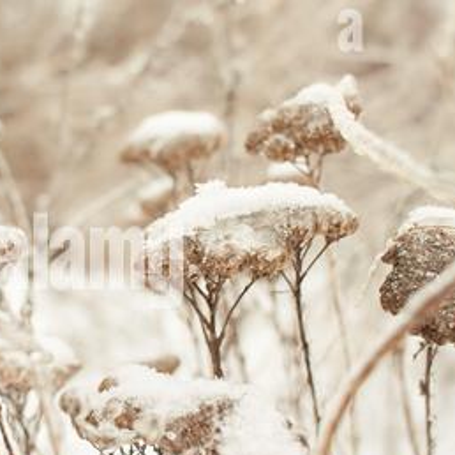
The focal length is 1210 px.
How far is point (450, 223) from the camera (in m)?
0.48
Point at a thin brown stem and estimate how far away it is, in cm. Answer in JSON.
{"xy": [429, 431], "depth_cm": 51.1}
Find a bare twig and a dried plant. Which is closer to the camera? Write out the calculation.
Bare twig: at (413, 438), depth ≈ 59.5 cm
Dried plant: at (242, 249), depth ≈ 45.8 cm
Compare the depths: 45.8 < 59.5
Closer: dried plant
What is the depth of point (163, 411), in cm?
44.6
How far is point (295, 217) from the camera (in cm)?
46.9
